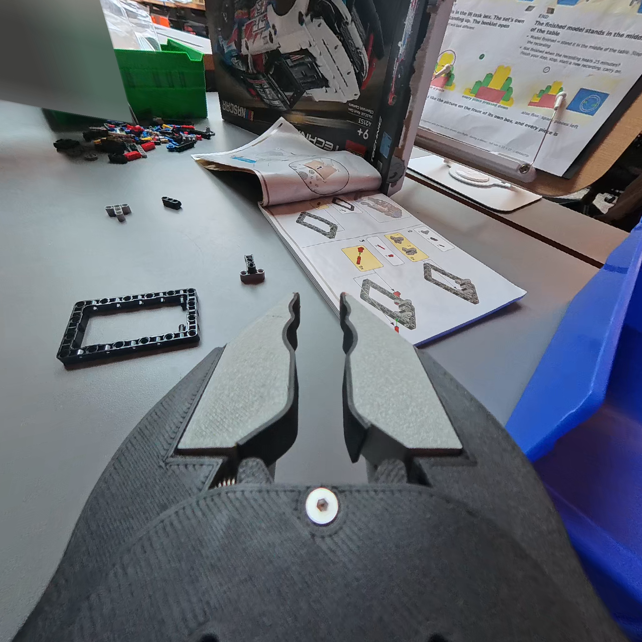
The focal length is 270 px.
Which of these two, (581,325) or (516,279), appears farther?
(516,279)

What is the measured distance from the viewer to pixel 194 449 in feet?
0.206

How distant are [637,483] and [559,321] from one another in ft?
0.485

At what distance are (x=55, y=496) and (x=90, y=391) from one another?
5.9 centimetres

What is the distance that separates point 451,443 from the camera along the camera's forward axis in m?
0.065

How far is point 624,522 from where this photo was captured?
156mm

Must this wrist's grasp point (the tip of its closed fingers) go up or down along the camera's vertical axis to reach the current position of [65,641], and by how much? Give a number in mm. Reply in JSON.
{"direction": "down", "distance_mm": 57}

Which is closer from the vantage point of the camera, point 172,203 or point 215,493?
point 215,493

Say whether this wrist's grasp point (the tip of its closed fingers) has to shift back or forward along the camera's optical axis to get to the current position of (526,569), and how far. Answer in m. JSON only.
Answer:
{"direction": "back", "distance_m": 0.110}

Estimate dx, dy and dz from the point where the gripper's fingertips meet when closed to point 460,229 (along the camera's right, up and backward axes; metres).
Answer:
(0.195, 0.113, -0.223)

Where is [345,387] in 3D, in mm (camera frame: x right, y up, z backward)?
(7, -20, -81)

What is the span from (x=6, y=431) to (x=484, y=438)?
24.0cm

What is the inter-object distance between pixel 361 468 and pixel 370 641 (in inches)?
5.27

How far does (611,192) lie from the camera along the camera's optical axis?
1.663 meters

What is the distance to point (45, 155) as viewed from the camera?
0.387 metres

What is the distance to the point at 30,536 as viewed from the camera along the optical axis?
127 millimetres

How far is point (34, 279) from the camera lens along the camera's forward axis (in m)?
0.233

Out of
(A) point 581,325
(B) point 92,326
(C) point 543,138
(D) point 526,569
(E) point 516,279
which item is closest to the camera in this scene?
(D) point 526,569

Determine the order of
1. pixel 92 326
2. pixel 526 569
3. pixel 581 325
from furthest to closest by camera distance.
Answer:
1. pixel 92 326
2. pixel 581 325
3. pixel 526 569

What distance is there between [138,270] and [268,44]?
0.452 meters

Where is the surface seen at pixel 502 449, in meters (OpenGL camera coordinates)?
(0.043, -0.030, -0.064)

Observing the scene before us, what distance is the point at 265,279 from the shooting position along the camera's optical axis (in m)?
0.266

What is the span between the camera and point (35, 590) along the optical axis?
0.381 ft

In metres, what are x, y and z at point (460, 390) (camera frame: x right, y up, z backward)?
(0.041, -0.020, -0.079)

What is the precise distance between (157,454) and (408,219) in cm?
38.4

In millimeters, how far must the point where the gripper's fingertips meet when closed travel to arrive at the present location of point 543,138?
399
